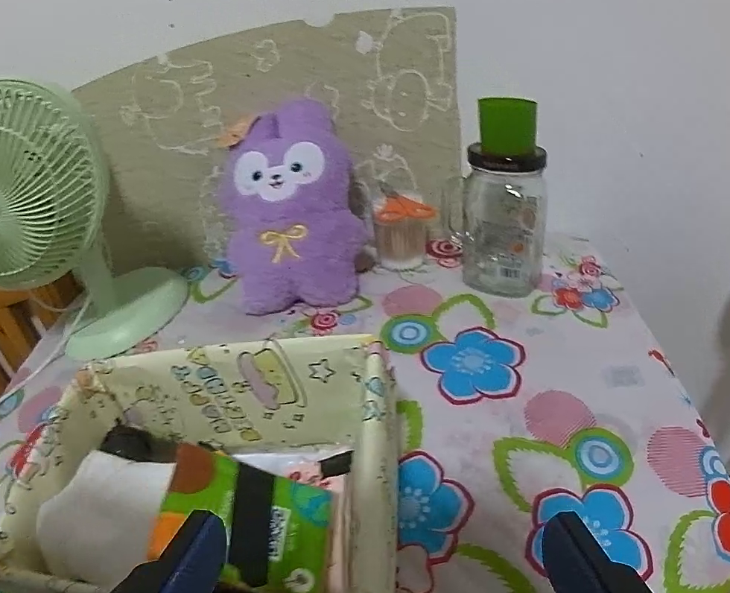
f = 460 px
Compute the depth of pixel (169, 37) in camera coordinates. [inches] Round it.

17 inches

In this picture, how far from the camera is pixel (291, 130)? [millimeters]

453 millimeters

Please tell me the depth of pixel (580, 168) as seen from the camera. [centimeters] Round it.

50 centimeters

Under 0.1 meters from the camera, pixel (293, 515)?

No

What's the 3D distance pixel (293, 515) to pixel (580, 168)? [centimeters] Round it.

50 centimeters

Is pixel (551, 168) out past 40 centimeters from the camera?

Yes

